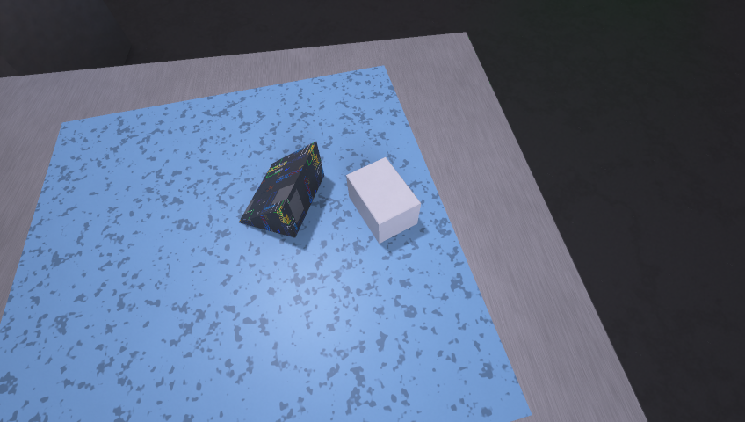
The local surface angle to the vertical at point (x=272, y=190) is 49°.
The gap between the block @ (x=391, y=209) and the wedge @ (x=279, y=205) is 35 mm.
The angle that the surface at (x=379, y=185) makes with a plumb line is 90°.
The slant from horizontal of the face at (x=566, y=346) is 0°.
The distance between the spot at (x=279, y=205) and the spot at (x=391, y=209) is 97 mm.
